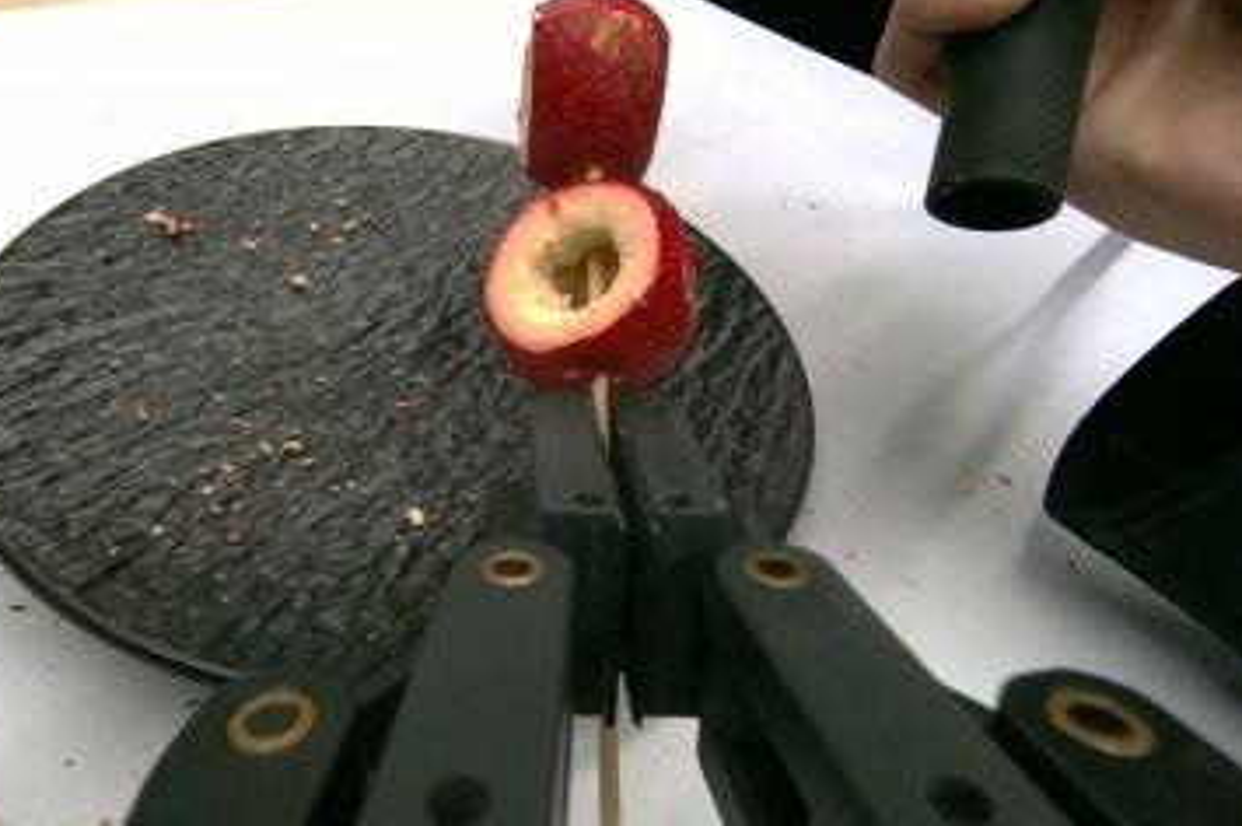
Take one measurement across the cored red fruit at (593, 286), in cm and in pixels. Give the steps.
Physical size ≈ 2.5 cm
Opposite edges: (593, 183), (593, 376)
Size in pixels = 376 - 183 = 193 px
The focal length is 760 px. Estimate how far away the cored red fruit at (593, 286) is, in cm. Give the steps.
Distance from the camera = focal length × physical size / size in pixels = 760 × 2.5 / 193 = 9.8 cm
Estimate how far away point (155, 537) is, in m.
0.145
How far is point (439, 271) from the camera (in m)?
0.234
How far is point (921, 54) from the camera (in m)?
0.159
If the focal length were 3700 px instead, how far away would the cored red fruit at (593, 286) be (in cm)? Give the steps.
Distance from the camera = focal length × physical size / size in pixels = 3700 × 2.5 / 193 = 47.9 cm
